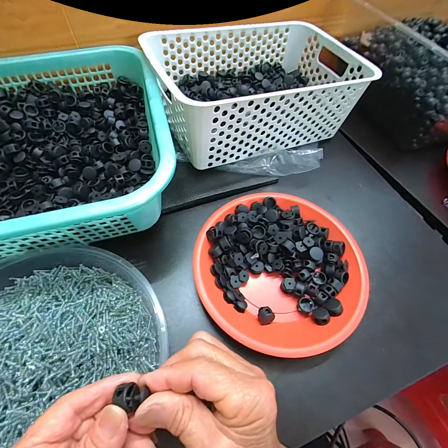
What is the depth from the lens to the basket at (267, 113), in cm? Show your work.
Edge pixels: (167, 122), (378, 68)
Physical span parallel to the image plane ≈ 34.8 cm
Span in the image = √((378 - 167)² + (122 - 68)²) = 218 px
Focal length ≈ 250 px
Depth = focal length · physical span / span in the image = 250 · 34.8 / 218 = 39.9 cm
